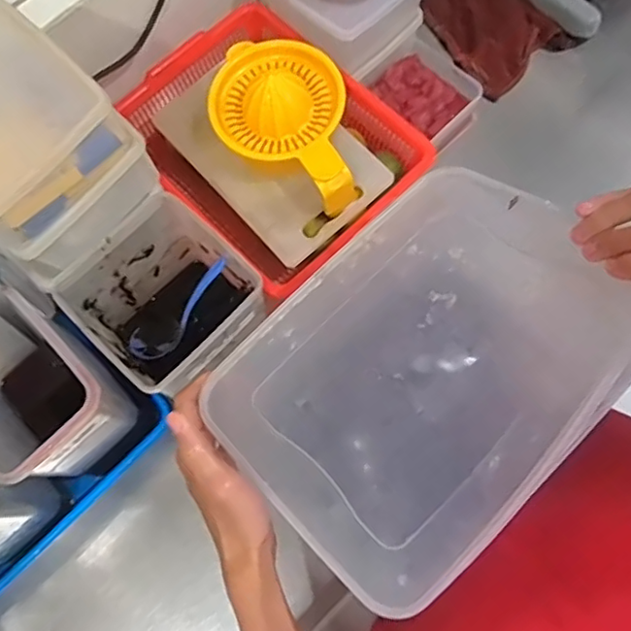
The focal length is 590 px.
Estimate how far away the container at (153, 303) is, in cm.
57.3
